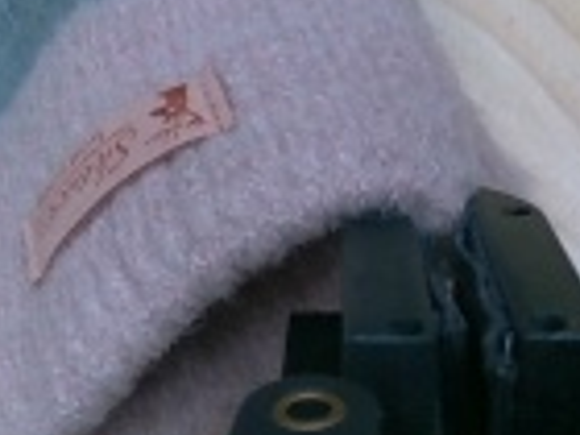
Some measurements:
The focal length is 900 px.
Prompt: What's the distance from my viewpoint to the spot at (x=254, y=358)?
Response: 0.129 m

Prompt: Which is the far one, the spot at (x=192, y=432) or the spot at (x=565, y=14)?
Response: the spot at (x=565, y=14)

Prompt: Range to the spot at (x=416, y=362)?
Response: 0.074 m

Prompt: As seen in the photo, which lies farther from the camera: the spot at (x=561, y=39) or the spot at (x=138, y=424)?
Response: the spot at (x=561, y=39)

Prompt: Next, the distance between the spot at (x=561, y=39) and the spot at (x=565, y=14).
Response: 0.006 m

Prompt: What's the z-distance of the spot at (x=519, y=55) from the camera?
Response: 0.182 m

Prompt: Find the real distance, not the image one, between the spot at (x=254, y=358) and the spot at (x=138, y=424).
Response: 0.018 m

Prompt: Measure the straight-line distance from the spot at (x=416, y=362) to the spot at (x=192, y=432).
Response: 0.061 m

